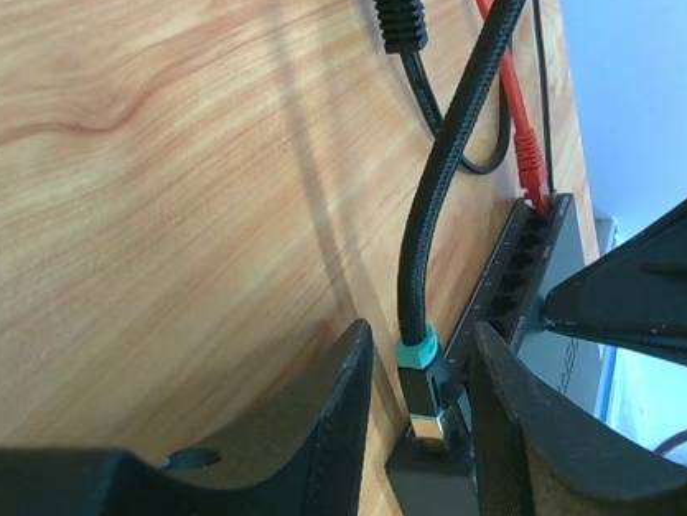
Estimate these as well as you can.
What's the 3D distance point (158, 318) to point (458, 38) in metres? Roughly 0.169 m.
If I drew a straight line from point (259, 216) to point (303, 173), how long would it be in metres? Estimated: 0.019 m.
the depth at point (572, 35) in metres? Roughly 0.444 m.
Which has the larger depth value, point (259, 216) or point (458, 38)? I think point (458, 38).
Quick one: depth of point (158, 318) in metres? 0.110 m.
